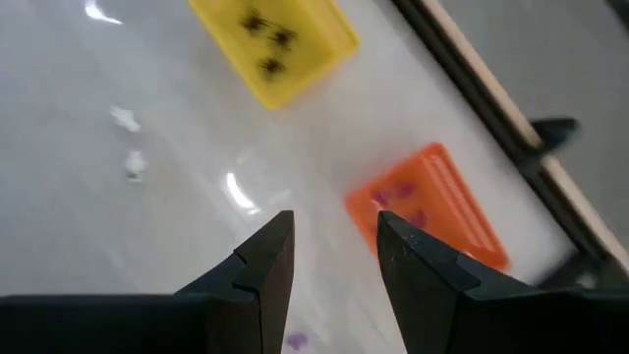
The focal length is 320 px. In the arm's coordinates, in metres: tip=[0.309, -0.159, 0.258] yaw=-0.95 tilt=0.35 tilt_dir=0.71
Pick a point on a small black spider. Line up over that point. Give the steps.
Small black spider: pixel (252, 23)
Where the gripper would land: (329, 190)
Error right in the image: about -0.086 m
Error up in the image: about 0.183 m
Image right, in the arm's axes = (cos(yaw), sin(yaw)) = (cos(-0.95), sin(-0.95)) = (0.582, -0.813)
Image up, in the arm's axes = (-sin(yaw), cos(yaw)) = (0.813, 0.582)
Move = error right * image right + error up * image up = -0.086 * (0.582, -0.813) + 0.183 * (0.813, 0.582) = (0.099, 0.176) m
Goal = tip + move = (0.309, -0.159) + (0.099, 0.176) = (0.408, 0.017) m
Distance to move = sqrt(0.099^2 + 0.176^2) = 0.202 m
Already lined up (within 0.02 m)? 0.202 >= 0.02, so no
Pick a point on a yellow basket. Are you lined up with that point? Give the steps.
Yellow basket: pixel (285, 38)
Where the gripper would land: (329, 190)
Error right in the image: about -0.049 m
Error up in the image: about 0.168 m
Image right, in the arm's axes = (cos(yaw), sin(yaw)) = (cos(-0.95), sin(-0.95)) = (0.582, -0.813)
Image up, in the arm's axes = (-sin(yaw), cos(yaw)) = (0.813, 0.582)
Move = error right * image right + error up * image up = -0.049 * (0.582, -0.813) + 0.168 * (0.813, 0.582) = (0.108, 0.138) m
Goal = tip + move = (0.309, -0.159) + (0.108, 0.138) = (0.417, -0.021) m
Distance to move = sqrt(0.108^2 + 0.138^2) = 0.175 m
Lined up (within 0.02 m)? 0.175 >= 0.02, so no
